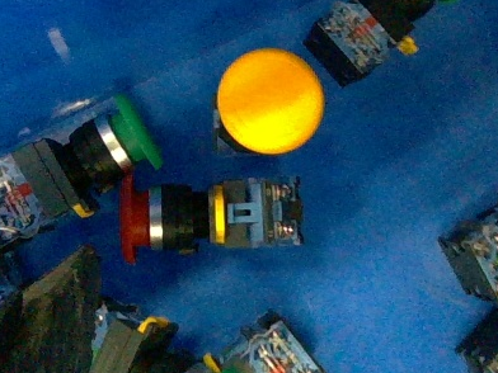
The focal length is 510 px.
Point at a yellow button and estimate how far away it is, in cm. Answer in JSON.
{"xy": [271, 91], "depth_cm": 18.1}
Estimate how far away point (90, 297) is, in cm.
9.7
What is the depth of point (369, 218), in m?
0.259
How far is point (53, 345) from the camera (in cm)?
8.3
